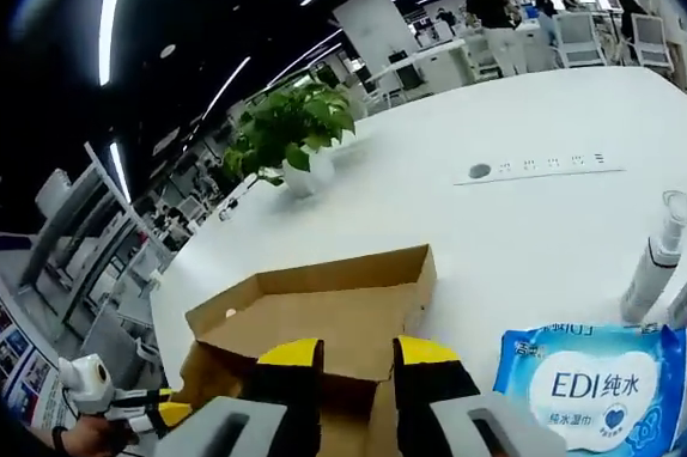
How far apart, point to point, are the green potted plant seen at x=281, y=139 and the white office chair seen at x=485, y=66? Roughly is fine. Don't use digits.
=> Two hundred seventy centimetres
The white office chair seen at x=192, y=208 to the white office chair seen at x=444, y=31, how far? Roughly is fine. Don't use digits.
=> Six hundred twenty-four centimetres
